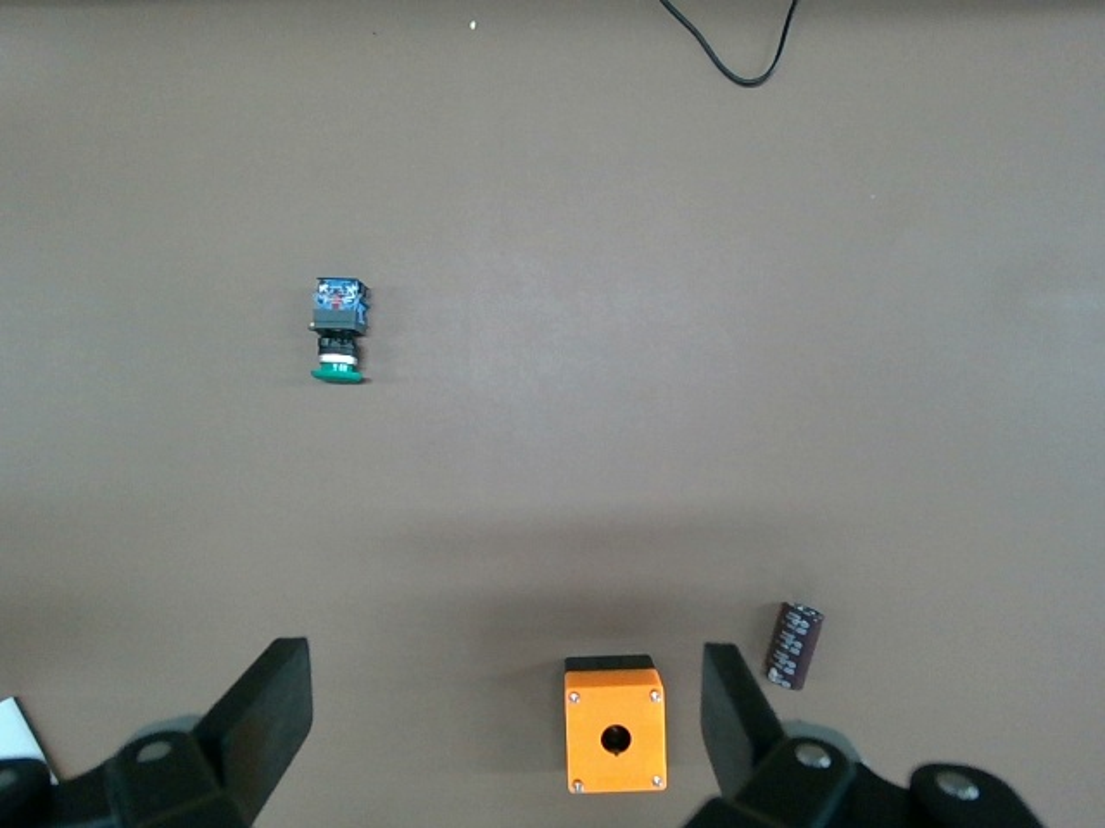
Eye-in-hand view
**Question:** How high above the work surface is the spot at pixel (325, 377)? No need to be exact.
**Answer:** 22 mm

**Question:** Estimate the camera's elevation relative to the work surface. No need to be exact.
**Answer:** 542 mm

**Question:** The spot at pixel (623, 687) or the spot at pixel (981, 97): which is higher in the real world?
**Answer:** the spot at pixel (623, 687)

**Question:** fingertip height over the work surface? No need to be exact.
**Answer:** 379 mm

